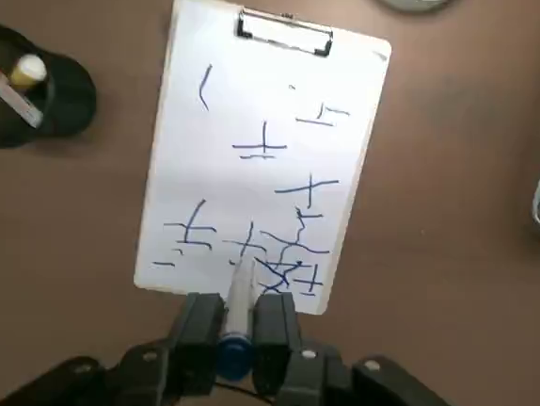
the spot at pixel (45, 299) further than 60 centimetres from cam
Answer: No
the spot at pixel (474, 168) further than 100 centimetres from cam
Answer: No
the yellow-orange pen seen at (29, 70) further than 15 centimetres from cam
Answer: Yes
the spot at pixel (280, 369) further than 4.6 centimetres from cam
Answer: Yes
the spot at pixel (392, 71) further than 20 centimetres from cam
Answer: Yes
